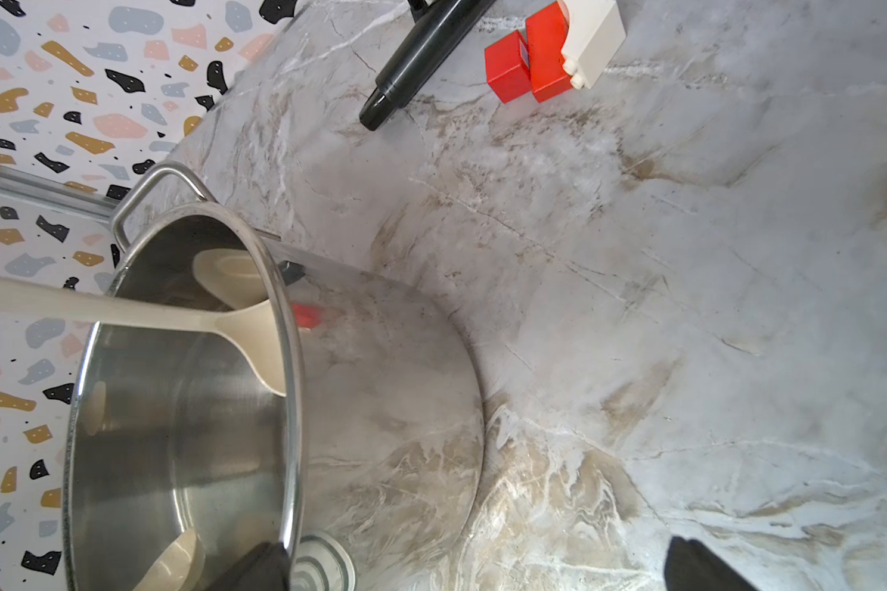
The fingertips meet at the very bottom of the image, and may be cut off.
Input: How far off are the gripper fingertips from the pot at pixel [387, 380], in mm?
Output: The fingertips are 130 mm from the pot at pixel [387, 380].
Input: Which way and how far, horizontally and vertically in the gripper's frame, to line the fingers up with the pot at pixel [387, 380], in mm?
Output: To center the pot at pixel [387, 380] on the tool axis, the gripper moves 51 mm to the left and 28 mm down.
